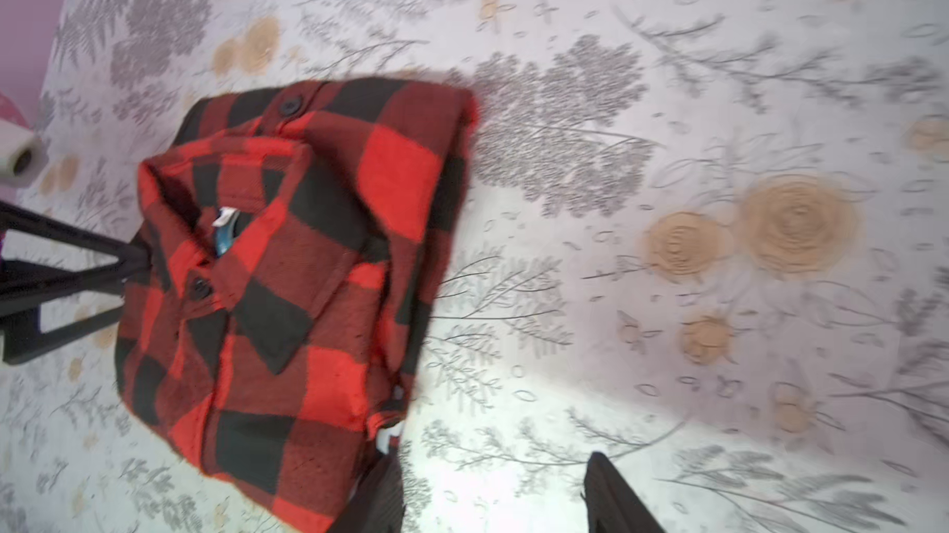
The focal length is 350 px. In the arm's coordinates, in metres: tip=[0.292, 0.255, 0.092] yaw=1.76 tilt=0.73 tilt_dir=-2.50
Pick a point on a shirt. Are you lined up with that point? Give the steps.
Shirt: at (303, 274)
Spot straight below the gripper: (551, 418)
Error right in the picture ≈ -0.104 m
Error up in the picture ≈ 0.063 m
Picture right, in the arm's axes = (cos(yaw), sin(yaw)) = (cos(1.76), sin(1.76)) = (-0.188, 0.982)
Picture up, in the arm's axes = (-sin(yaw), cos(yaw)) = (-0.982, -0.188)
Move = error right × picture right + error up × picture up = -0.104 × (-0.188, 0.982) + 0.063 × (-0.982, -0.188) = (-0.042, -0.114) m
Target = tip + move = (0.292, 0.255) + (-0.042, -0.114) = (0.250, 0.141) m
Distance to move = √((-0.042)² + (-0.114)²) = 0.121 m
Lined up (within 0.02 m)? 0.121 ≥ 0.02, so no
